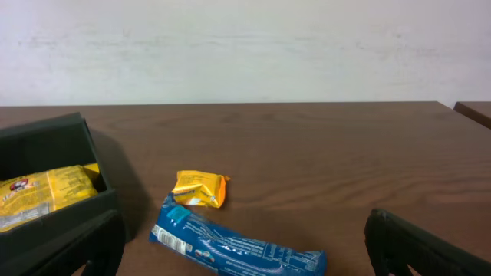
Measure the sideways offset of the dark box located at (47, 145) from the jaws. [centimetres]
26.4 centimetres left.
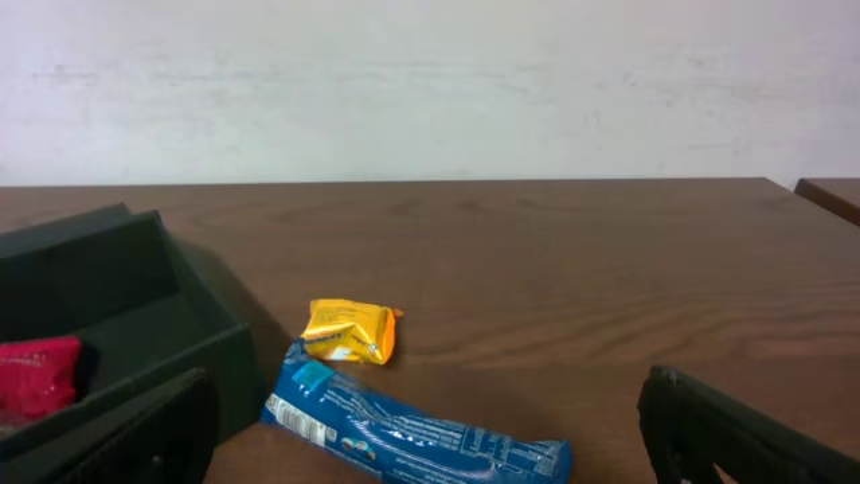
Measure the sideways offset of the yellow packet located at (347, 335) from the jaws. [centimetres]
5.7 centimetres left.
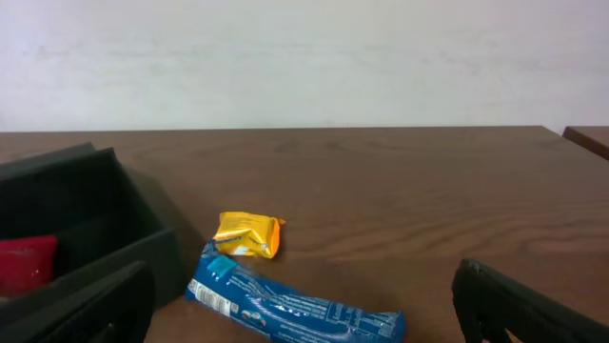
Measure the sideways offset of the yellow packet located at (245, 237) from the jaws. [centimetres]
5.7 centimetres left.
